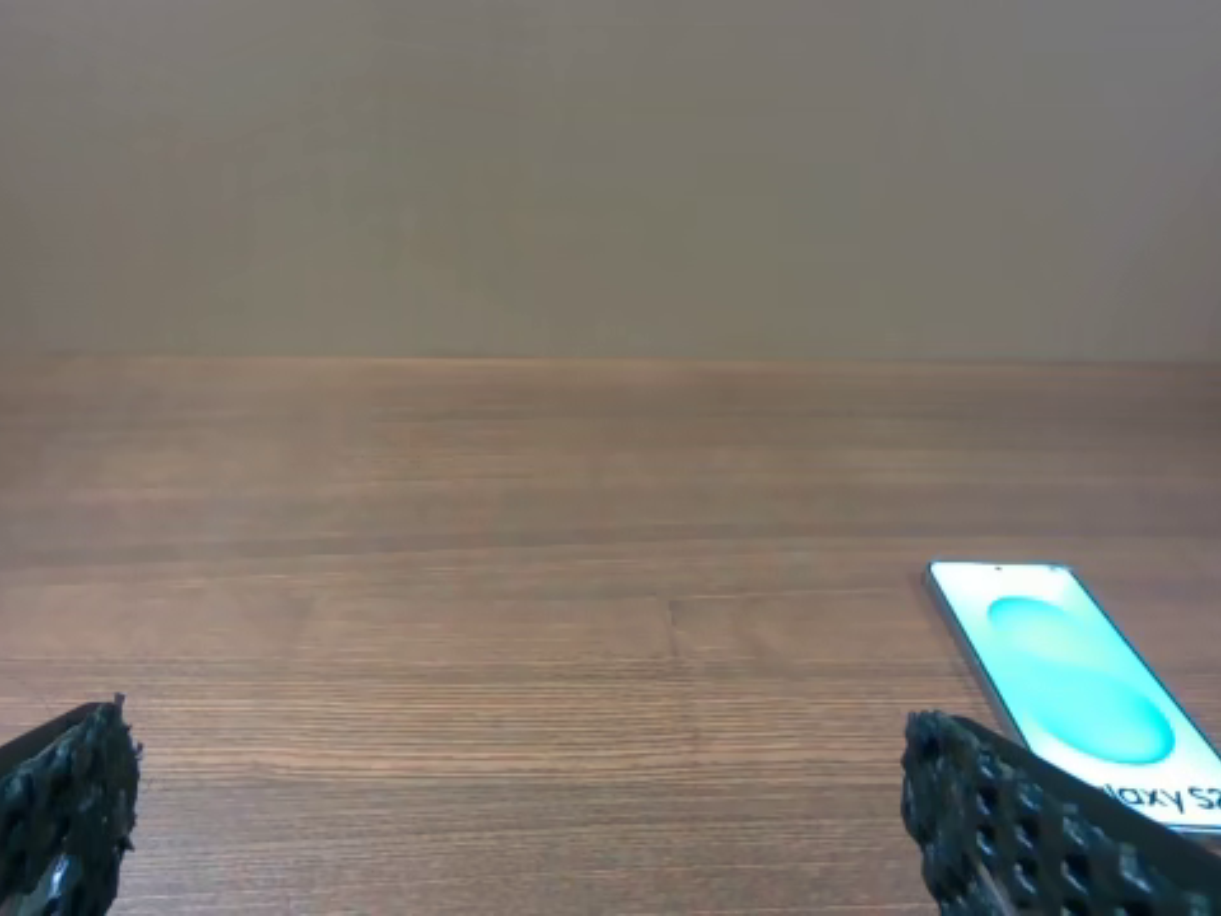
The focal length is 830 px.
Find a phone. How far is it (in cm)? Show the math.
Pixel: (1097, 716)
Edges: (972, 563), (1188, 830)
Apparent size = √((1188 - 972)² + (830 - 563)²) = 343 px
Real size ≈ 14.2 cm
Distance from the camera = focal length · real size / apparent size = 830 · 14.2 / 343 = 34.4 cm
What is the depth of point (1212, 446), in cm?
52.8
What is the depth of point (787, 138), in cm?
55.7
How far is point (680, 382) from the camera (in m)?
0.598
